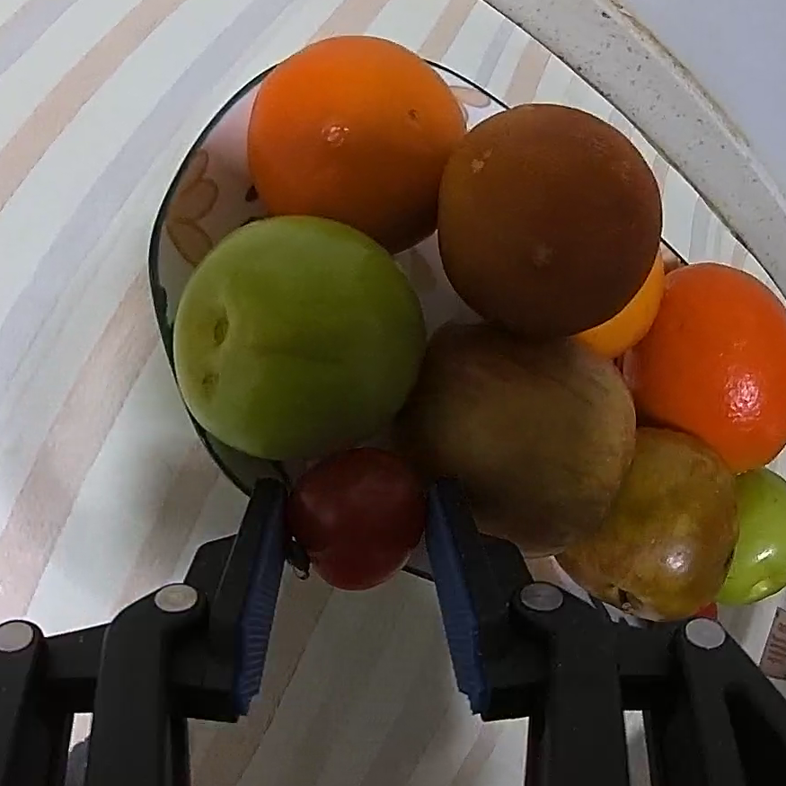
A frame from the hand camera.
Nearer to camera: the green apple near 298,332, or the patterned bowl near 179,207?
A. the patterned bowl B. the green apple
B
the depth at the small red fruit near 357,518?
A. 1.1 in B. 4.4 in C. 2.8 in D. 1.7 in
B
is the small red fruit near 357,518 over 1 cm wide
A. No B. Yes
B
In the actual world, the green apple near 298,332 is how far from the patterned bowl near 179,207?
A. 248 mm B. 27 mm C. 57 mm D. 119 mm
C
